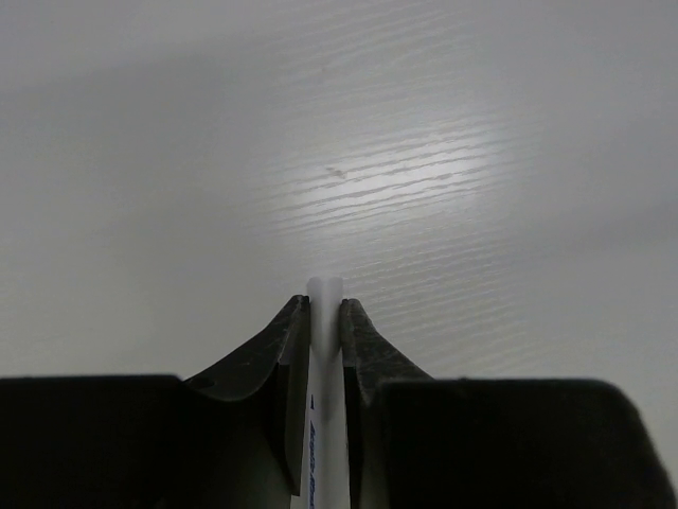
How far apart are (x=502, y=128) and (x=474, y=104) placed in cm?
1.4

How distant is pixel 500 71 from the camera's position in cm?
16.1

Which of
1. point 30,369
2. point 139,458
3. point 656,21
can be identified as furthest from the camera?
point 656,21

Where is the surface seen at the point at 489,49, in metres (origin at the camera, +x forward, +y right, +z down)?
(0.162, 0.058, -0.083)

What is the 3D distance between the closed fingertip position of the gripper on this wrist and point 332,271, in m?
0.012

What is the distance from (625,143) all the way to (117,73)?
0.197m

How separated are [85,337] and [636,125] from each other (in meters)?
0.222

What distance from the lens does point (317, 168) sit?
15.4 cm

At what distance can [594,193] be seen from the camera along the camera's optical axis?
15.8 centimetres

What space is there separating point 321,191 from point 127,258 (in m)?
0.074

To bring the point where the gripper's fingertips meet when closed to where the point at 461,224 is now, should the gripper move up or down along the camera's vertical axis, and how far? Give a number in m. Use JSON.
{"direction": "up", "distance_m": 0.030}

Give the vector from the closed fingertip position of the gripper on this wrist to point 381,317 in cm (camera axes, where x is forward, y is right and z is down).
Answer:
(0.0, 2.0, 0.4)

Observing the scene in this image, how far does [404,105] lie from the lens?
15.8 centimetres

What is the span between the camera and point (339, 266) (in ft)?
0.496

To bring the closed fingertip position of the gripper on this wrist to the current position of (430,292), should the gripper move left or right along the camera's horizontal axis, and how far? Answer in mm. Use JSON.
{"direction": "right", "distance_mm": 38}

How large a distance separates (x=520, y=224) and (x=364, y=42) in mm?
92

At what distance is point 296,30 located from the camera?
159 mm

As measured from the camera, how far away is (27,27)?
0.155m

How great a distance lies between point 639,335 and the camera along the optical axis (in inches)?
6.03

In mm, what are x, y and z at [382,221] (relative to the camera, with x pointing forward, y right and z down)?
(153, 15, -15)

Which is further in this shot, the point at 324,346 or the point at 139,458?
the point at 324,346

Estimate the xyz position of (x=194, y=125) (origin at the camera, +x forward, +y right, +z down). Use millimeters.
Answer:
(154, -55, -50)

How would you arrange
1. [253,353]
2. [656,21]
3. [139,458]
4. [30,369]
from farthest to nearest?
1. [656,21]
2. [30,369]
3. [253,353]
4. [139,458]

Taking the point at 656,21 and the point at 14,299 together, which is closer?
the point at 14,299

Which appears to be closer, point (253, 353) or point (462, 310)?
point (253, 353)

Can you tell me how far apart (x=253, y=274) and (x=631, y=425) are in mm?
130

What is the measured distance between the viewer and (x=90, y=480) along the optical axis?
0.096 feet
